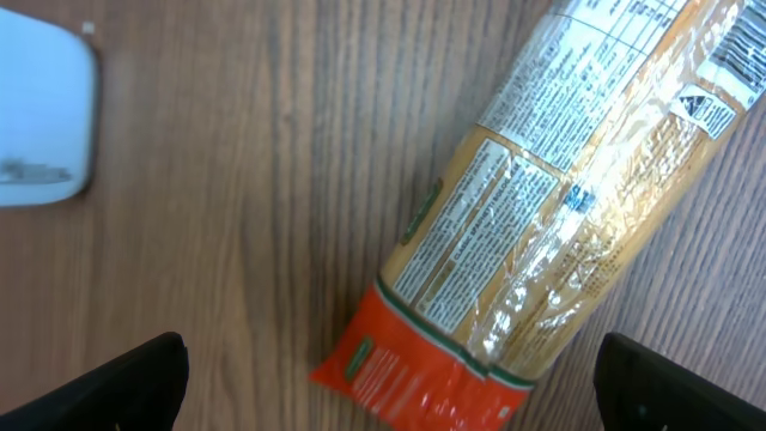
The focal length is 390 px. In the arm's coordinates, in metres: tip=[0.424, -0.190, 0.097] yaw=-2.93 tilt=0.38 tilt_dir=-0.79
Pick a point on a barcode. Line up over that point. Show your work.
Barcode: at (737, 55)
Going straight down, the gripper lands at: (416, 277)
Offset right in the picture: about 0.106 m
Offset up in the picture: about 0.084 m
Picture right, in the arm's axes = (cos(yaw), sin(yaw)) = (cos(-2.93), sin(-2.93)) = (-0.978, -0.210)
Picture up, in the arm's axes = (-sin(yaw), cos(yaw)) = (0.210, -0.978)
Move = offset right * picture right + offset up * picture up = 0.106 * (-0.978, -0.210) + 0.084 * (0.210, -0.978) = (-0.086, -0.104) m
Target = tip + move = (0.424, -0.190) + (-0.086, -0.104) = (0.338, -0.294) m
Distance to move = sqrt((-0.086)^2 + (-0.104)^2) = 0.135 m
Lined up before the move (within 0.02 m)? 0.135 >= 0.02, so no
